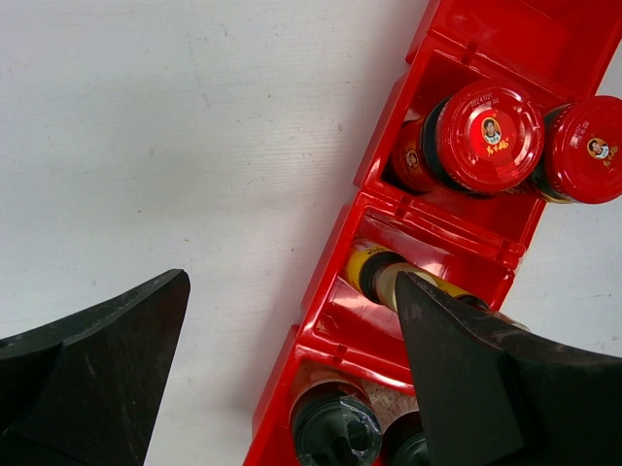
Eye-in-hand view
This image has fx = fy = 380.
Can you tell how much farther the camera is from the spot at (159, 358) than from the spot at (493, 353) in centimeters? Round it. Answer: 5
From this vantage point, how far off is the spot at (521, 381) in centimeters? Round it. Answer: 6
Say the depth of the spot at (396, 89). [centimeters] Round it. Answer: 31
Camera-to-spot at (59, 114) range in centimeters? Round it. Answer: 32
